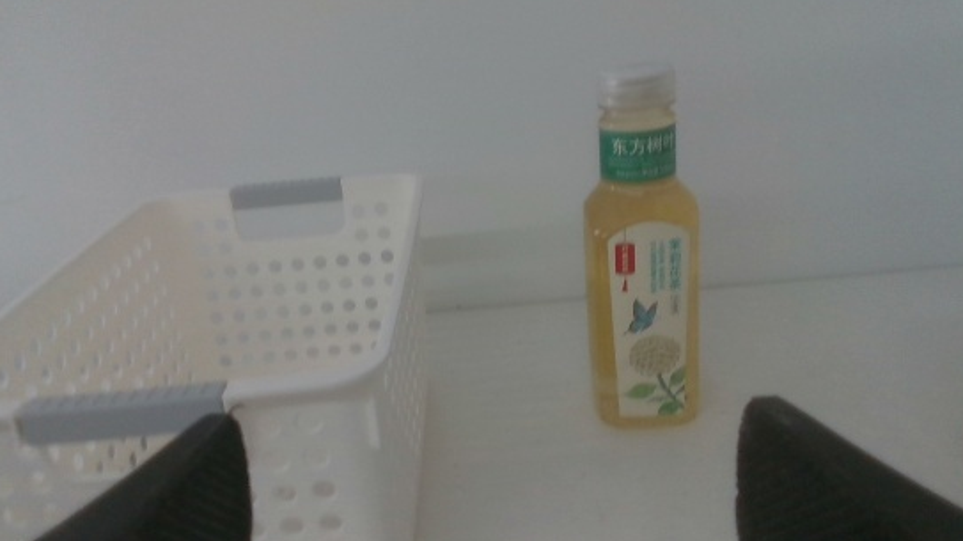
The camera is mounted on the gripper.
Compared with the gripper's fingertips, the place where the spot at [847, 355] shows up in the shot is higher.
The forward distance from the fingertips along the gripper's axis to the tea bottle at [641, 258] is 281 millimetres.
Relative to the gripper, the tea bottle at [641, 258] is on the right.
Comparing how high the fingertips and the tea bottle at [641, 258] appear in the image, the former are lower.
